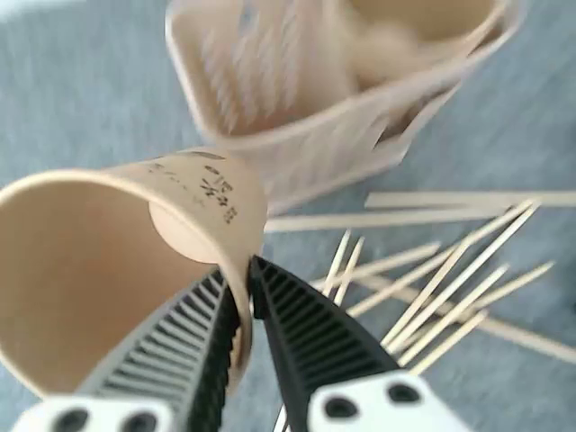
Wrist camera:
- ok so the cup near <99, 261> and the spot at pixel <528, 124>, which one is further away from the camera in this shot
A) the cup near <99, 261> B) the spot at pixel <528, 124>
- B) the spot at pixel <528, 124>
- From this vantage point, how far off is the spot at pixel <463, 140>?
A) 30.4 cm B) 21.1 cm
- A) 30.4 cm
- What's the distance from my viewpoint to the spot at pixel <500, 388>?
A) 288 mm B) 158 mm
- A) 288 mm
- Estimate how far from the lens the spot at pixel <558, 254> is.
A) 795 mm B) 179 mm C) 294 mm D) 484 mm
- C) 294 mm
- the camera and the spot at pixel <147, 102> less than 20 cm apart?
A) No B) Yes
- A) No
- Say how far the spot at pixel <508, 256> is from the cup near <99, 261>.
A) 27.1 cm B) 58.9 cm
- A) 27.1 cm
